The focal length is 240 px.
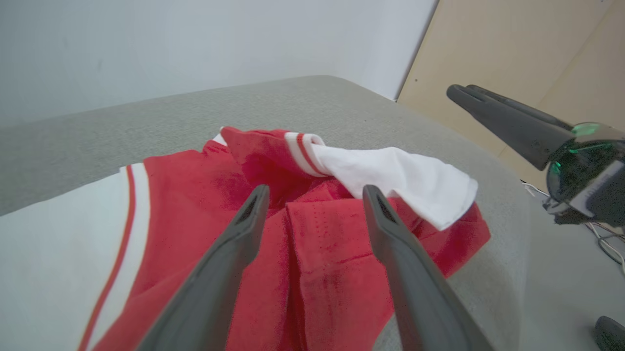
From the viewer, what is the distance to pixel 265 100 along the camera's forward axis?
39.2 cm

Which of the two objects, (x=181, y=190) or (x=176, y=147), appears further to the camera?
(x=176, y=147)

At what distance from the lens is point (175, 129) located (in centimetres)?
26.1

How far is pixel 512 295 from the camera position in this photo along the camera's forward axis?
0.201m

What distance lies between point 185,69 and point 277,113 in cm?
25.4

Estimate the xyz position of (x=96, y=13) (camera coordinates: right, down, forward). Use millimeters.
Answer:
(-311, -227, 330)

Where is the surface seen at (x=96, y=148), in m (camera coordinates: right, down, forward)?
(-0.190, -0.018, 0.207)

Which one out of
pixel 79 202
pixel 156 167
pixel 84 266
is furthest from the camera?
pixel 156 167

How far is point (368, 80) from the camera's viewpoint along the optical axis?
1023mm

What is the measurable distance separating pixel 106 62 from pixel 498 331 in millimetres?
586

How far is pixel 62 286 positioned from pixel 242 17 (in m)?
0.535

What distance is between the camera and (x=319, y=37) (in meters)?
0.688

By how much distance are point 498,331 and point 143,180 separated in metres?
0.288

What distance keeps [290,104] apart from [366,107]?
166mm

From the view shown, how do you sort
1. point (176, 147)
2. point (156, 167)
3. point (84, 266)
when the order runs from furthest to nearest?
point (176, 147) → point (156, 167) → point (84, 266)

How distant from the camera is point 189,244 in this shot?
0.479 ft

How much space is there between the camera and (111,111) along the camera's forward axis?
268mm

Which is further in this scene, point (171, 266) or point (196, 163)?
point (196, 163)

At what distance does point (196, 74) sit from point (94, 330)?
48.9 centimetres

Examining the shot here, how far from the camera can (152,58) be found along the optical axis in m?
0.414

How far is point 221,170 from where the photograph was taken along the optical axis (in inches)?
8.13

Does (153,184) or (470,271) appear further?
(470,271)

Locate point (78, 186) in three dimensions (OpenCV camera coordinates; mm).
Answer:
(-170, 13, 169)
